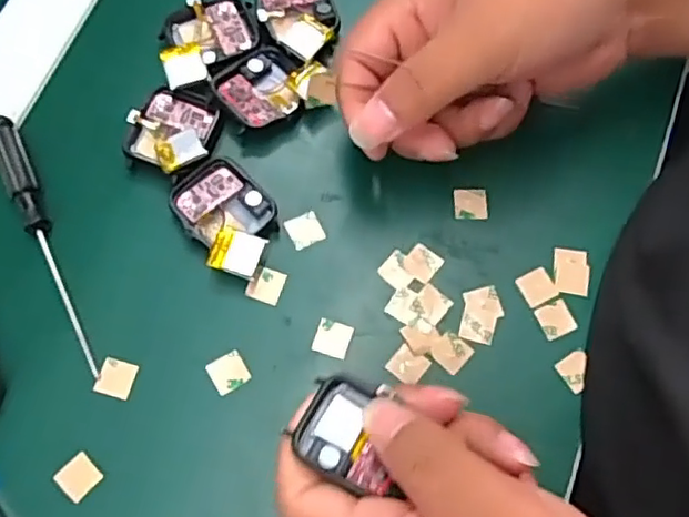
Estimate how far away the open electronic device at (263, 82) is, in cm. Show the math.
Edges: (228, 112), (300, 63)
Physical span ≈ 4.3 cm
Span in pixels = √((300 − 228)² + (112 − 63)²) = 87 px
Focal length ≈ 700 px
Depth = focal length × physical span / span in pixels = 700 × 4.3 / 87 = 34.6 cm
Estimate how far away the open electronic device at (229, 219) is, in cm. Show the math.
Edges: (184, 177), (253, 276)
Physical span ≈ 5.6 cm
Span in pixels = √((253 − 184)² + (276 − 177)²) = 121 px
Depth = focal length × physical span / span in pixels = 700 × 5.6 / 121 = 32.4 cm
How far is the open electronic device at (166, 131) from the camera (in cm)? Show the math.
Edges: (126, 120), (220, 120)
Physical span ≈ 4.4 cm
Span in pixels = 220 − 126 = 94 px
Depth = focal length × physical span / span in pixels = 700 × 4.4 / 94 = 32.8 cm
